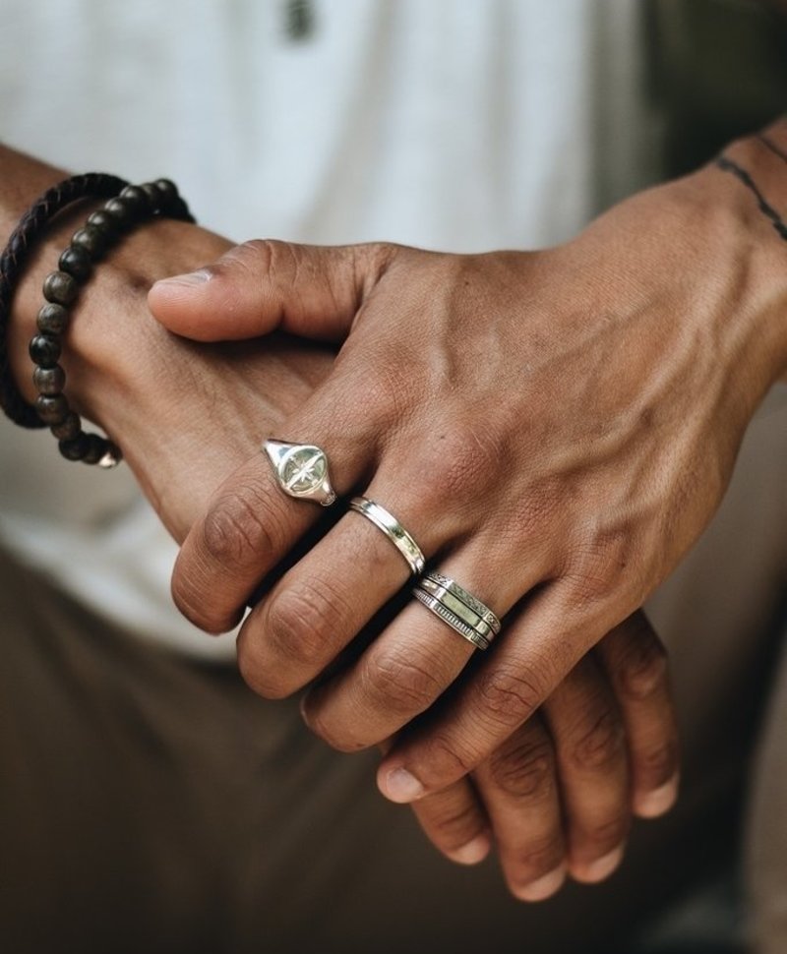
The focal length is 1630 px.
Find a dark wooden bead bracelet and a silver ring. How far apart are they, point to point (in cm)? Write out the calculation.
Dark wooden bead bracelet: at (67, 295), depth ~ 39.6 cm
Silver ring: at (452, 619), depth ~ 36.6 cm
Offset across the image ~ 11.9 cm
Depth offset = 39.6 - 36.6 = 3.0 cm
Straight-line distance = sqrt(offset across the image**2 + depth offset**2) = sqrt(11.9**2 + 3.0**2) = 12.3 cm
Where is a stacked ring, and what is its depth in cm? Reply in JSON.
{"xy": [458, 609], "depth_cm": 36.7}
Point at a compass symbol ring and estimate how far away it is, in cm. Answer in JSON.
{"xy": [301, 471], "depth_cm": 36.5}
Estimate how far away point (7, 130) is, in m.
0.505
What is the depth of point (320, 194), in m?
0.524
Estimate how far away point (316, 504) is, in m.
0.369
